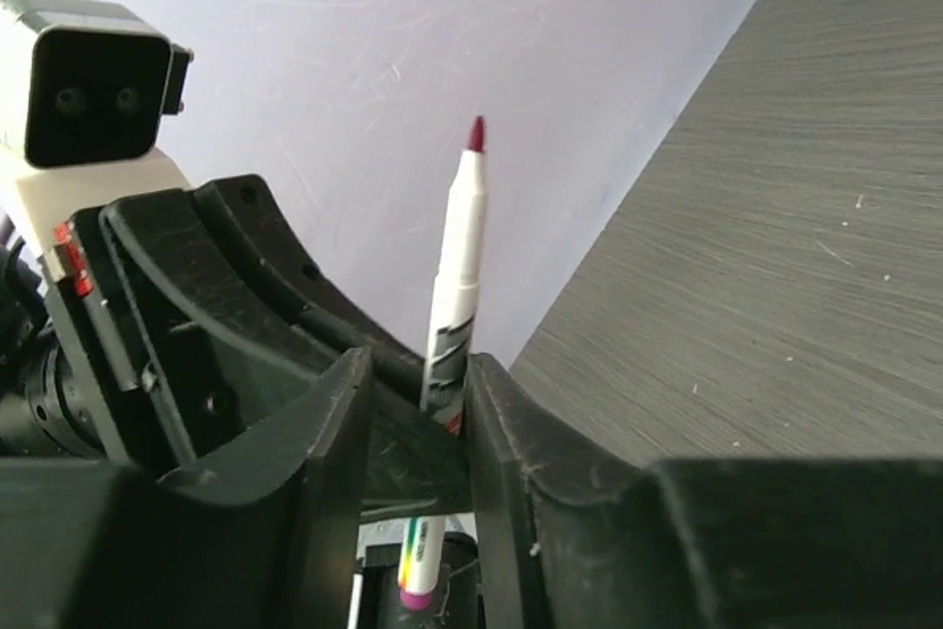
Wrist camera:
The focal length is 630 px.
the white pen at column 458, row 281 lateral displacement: Right: 0.4 inches.
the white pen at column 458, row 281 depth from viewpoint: 5.4 inches.
